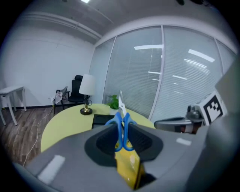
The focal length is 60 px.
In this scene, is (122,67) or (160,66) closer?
(160,66)

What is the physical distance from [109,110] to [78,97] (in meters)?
1.657

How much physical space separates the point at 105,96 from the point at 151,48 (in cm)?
129.4

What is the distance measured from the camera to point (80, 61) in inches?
63.42

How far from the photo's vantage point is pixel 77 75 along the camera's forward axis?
1.687 m

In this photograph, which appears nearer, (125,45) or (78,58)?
(125,45)

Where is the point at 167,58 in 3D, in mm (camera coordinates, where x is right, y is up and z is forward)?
(647, 526, 572)

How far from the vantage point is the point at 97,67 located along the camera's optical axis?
1538mm

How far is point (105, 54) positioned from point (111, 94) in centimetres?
114.5

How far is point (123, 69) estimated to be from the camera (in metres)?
1.001

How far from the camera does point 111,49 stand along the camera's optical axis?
115.5 cm

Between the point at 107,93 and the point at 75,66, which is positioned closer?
the point at 107,93

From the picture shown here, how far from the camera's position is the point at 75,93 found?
1666 mm

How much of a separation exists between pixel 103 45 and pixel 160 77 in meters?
1.883

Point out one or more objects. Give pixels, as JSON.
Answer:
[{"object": "scissors", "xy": [122, 126]}]

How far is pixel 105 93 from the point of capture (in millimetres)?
1296

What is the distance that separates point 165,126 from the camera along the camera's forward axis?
4.77 inches

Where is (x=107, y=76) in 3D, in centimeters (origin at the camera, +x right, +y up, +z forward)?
(-30.0, 44.0, 124.5)
